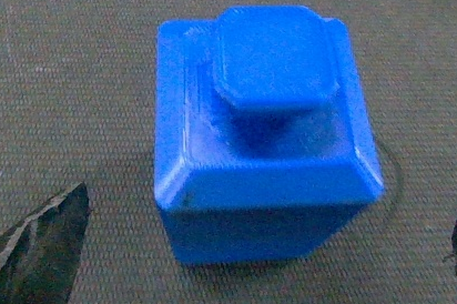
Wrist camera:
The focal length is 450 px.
The TCP reaches the blue bin at (x=266, y=164) after a tool-frame translation of 0.1 inches to the left, 0.6 inches up and 0.2 inches back.
